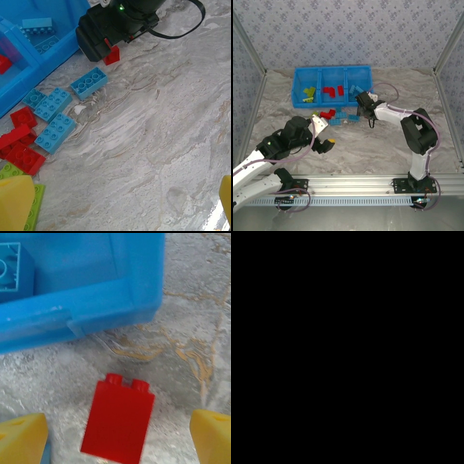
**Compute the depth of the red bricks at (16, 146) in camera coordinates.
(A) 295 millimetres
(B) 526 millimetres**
A

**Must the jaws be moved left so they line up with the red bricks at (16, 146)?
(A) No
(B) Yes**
B

